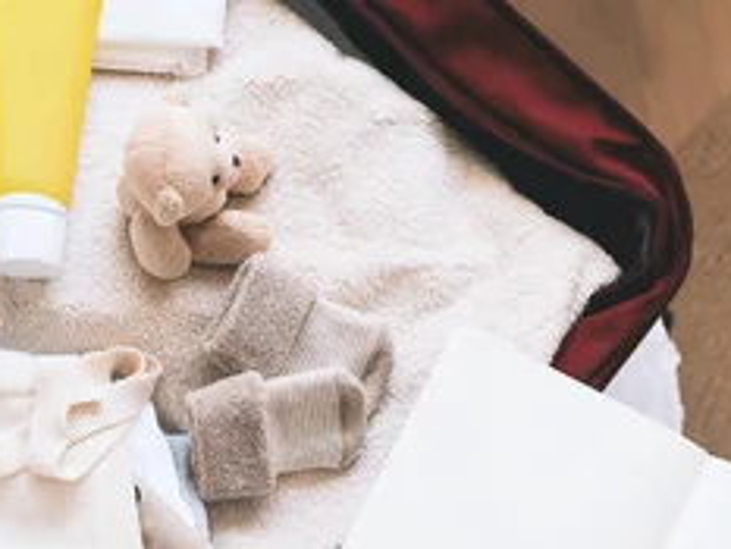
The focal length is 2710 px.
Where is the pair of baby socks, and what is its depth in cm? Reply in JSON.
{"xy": [283, 384], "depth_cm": 129.3}
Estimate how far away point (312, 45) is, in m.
1.347
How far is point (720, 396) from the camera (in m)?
1.593
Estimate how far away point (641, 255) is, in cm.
136.0
